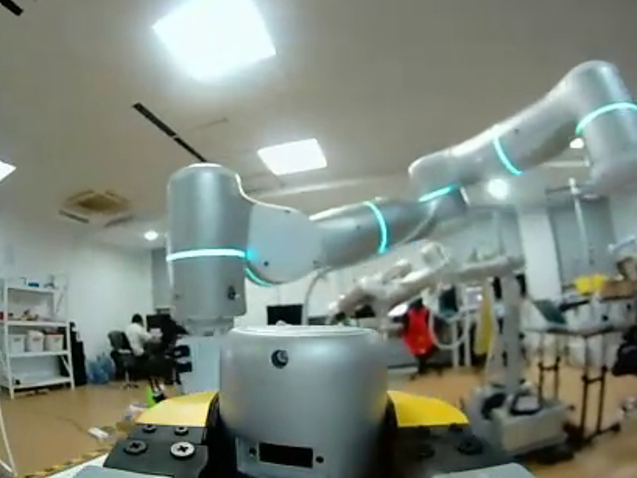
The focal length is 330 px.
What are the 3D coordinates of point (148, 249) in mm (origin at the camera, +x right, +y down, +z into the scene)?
(-3290, 189, 5818)

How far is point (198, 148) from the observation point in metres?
2.990

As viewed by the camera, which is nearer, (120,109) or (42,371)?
(120,109)

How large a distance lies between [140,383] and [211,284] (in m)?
5.240

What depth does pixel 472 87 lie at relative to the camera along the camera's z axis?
2.363 m

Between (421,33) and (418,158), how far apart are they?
193.0 cm

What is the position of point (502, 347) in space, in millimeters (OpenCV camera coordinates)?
(1176, 680, 1787)

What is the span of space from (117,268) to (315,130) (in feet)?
14.730

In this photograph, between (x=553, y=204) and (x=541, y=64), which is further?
(x=553, y=204)

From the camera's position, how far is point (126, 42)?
1.534 metres

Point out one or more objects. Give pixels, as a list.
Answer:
- probe (301,444)

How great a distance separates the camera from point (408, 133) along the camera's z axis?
3.097m

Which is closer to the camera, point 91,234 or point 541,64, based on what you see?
point 541,64

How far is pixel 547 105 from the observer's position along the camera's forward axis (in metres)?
0.388

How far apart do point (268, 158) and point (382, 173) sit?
4.877ft

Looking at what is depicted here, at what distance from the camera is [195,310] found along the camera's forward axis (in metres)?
0.352

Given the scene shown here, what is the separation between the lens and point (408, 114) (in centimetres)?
278.1

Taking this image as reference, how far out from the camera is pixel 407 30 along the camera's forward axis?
178.7 centimetres
